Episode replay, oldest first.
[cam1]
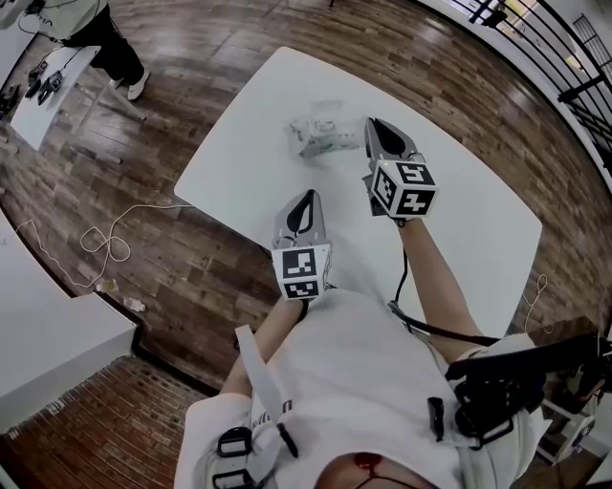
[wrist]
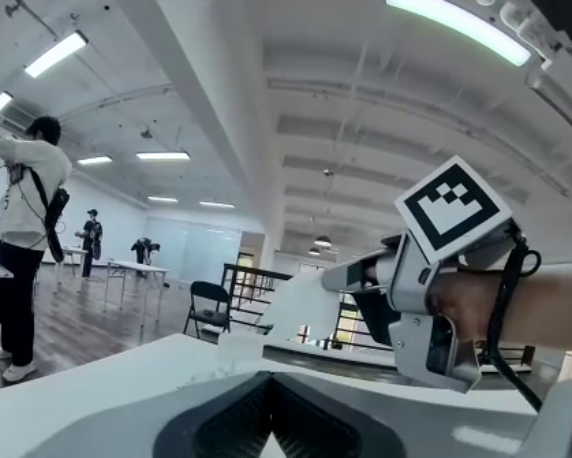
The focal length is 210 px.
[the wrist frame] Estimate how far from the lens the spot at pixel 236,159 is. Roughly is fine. 2.2 m
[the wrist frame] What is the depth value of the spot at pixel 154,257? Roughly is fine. 4.6 m
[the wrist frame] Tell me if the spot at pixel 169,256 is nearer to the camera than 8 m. yes
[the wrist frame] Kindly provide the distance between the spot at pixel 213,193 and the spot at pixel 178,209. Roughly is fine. 1.0 m
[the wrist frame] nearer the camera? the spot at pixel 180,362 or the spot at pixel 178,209 the spot at pixel 180,362
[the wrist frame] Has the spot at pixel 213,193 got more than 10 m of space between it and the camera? no
